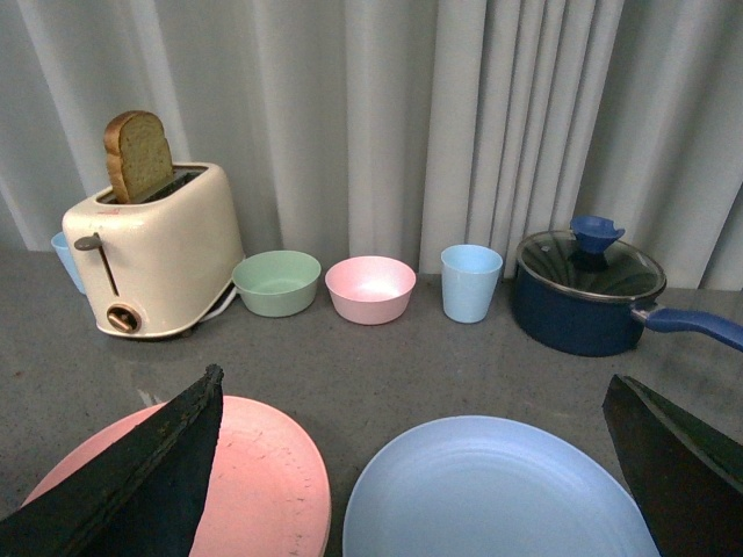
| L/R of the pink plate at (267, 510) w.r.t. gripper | left |
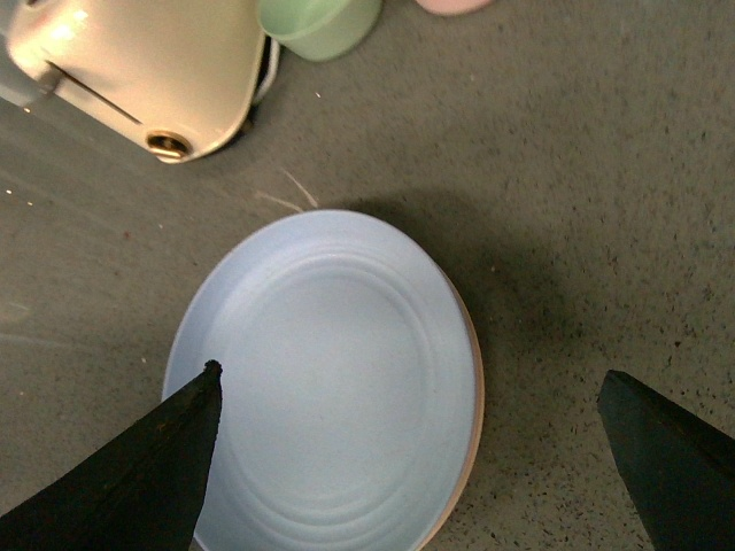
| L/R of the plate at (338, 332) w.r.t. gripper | left |
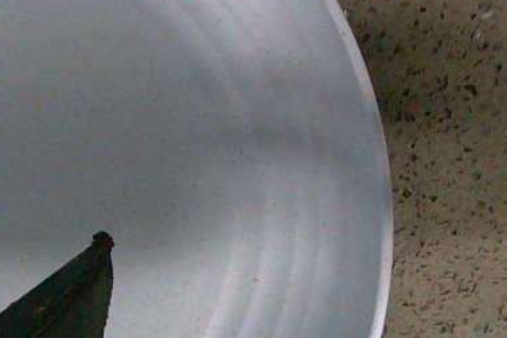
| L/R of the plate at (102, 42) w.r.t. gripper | left |
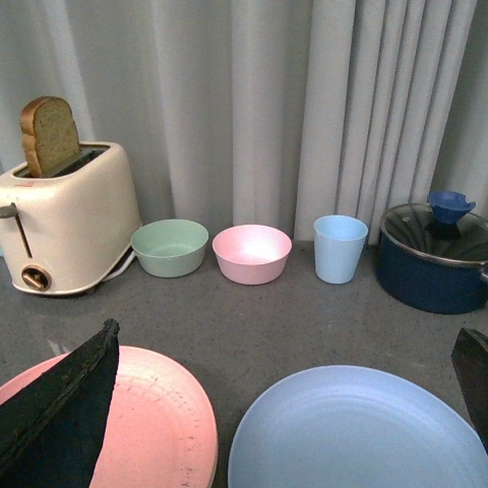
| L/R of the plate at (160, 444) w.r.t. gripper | left |
